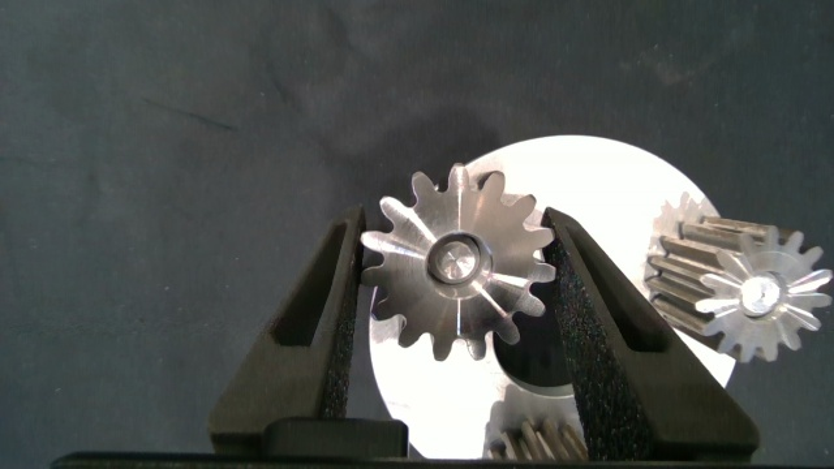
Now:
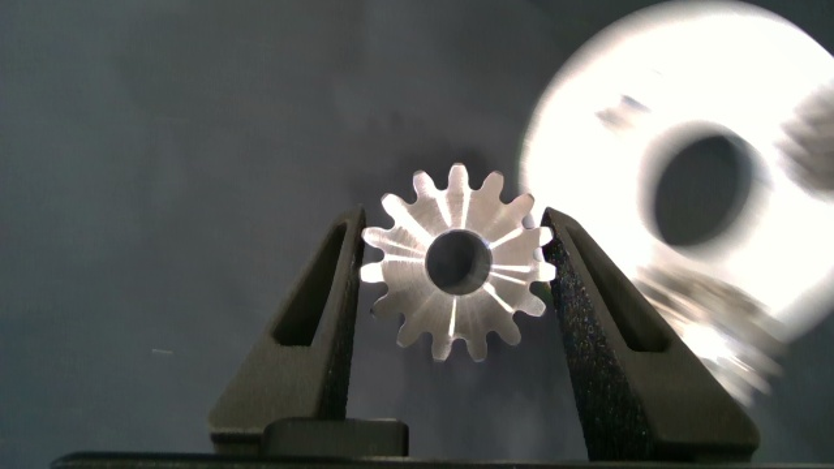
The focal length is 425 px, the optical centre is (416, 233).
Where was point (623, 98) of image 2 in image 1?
hidden
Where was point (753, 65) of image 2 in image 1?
[623, 190]
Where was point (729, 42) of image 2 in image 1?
[593, 169]
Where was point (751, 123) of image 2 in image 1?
[630, 248]
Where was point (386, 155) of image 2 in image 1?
[235, 327]
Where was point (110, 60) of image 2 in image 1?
out of view
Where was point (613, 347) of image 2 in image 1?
on the gripper
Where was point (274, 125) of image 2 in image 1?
[106, 311]
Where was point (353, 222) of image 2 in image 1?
on the gripper
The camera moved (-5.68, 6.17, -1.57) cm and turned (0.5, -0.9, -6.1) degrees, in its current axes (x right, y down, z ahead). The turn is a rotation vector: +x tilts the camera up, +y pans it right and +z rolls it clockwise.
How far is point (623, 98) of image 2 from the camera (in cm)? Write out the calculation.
Match in image 1: hidden, so can't triangulate
Depth by eye: about 17.2 cm
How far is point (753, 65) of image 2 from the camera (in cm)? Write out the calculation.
Match in image 1: (623, 190)
Lens distortion: small
With the camera's turn undone = (623, 190) rotated by (-0.5, 0.9, 6.1) degrees = (634, 216)
Shift in y = 216 - 65 = 151 px
Pixels from centre = 216 - 233 = -17 px
Depth = (focal length * move down - pixels from centre * move ahead) / shift = (425 * 6.17 - (-17) * (-1.57)) / 151 = (2622.25 - 26.69) / 151 = 2595.56 / 151 = 17.2 cm
